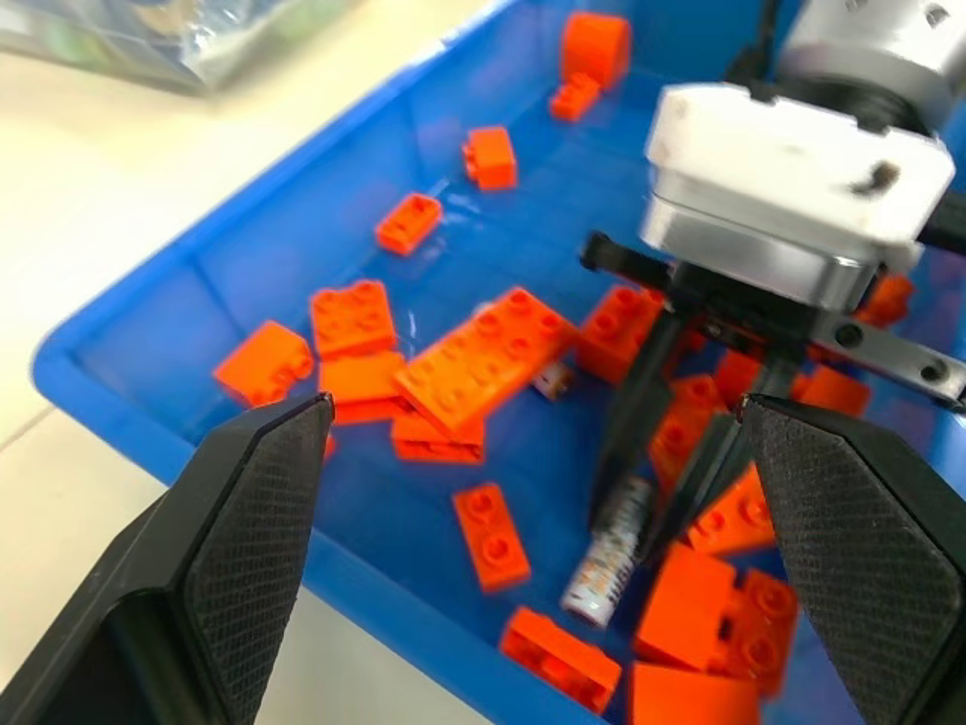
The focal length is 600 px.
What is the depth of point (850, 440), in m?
0.074
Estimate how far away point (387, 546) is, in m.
0.187
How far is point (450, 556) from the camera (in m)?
0.184
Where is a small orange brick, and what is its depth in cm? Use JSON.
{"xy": [498, 555], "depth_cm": 17.5}
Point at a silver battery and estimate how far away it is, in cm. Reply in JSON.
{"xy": [601, 577], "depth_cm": 16.8}
